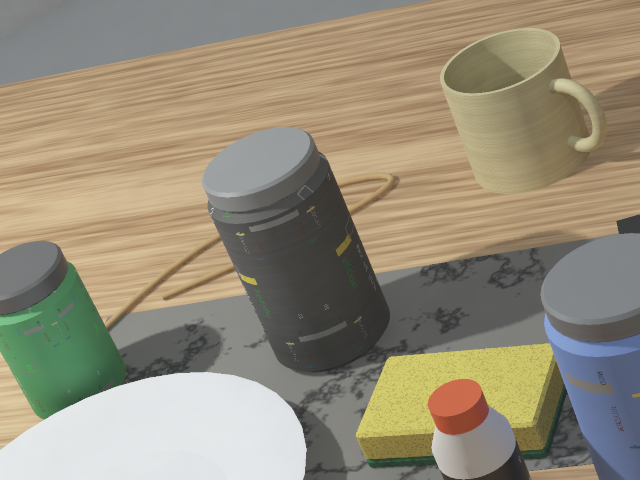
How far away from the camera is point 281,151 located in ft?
3.683

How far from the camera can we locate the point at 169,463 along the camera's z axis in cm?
114.1

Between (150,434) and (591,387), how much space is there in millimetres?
367

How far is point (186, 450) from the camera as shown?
114.6 centimetres

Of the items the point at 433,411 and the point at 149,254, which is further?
the point at 149,254

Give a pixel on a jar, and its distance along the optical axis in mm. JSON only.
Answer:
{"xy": [296, 249], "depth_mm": 1114}

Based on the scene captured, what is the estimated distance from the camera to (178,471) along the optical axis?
1.130 metres

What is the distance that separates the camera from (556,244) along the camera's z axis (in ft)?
3.930

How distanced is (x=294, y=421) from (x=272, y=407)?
0.093 ft

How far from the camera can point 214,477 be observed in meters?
1.112

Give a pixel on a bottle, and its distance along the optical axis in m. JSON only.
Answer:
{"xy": [472, 436], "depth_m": 0.937}

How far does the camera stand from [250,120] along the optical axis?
151.4cm

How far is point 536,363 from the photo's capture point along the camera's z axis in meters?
1.053

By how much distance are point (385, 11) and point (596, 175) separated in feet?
1.328

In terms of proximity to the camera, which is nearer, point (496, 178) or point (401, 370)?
point (401, 370)

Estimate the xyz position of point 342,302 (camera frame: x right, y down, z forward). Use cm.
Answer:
(1.4, 4.0, 114.2)

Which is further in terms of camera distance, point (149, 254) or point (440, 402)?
point (149, 254)

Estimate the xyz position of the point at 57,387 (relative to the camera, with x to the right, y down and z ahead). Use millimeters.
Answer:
(-178, 100, 1206)

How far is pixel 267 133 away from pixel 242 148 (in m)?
0.019
